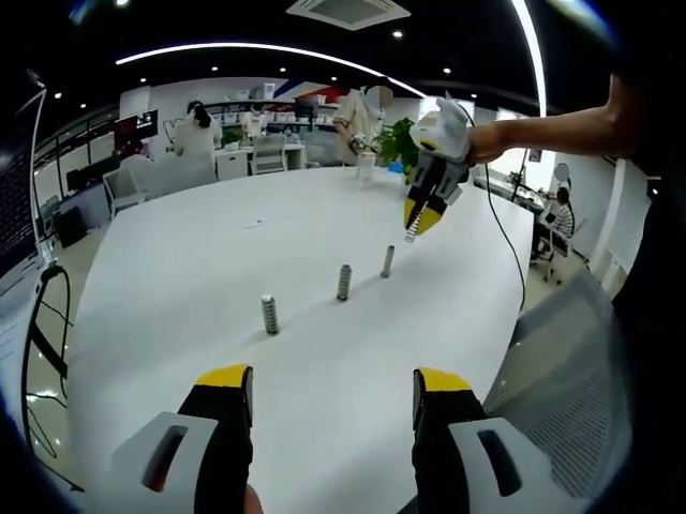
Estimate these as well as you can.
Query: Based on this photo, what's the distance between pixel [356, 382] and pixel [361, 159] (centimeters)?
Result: The distance of pixel [356, 382] from pixel [361, 159] is about 101.1 centimeters.
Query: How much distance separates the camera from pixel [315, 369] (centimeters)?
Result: The depth of pixel [315, 369] is 23.6 centimeters.
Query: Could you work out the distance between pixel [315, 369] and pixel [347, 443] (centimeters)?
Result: The estimated distance from pixel [347, 443] to pixel [315, 369] is 9.3 centimeters.
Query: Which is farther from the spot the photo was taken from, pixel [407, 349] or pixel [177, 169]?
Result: Of the pair pixel [407, 349] and pixel [177, 169], the one farther out is pixel [177, 169].
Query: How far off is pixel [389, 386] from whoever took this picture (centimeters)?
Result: From where the picture was taken, pixel [389, 386] is about 22.3 centimeters away.
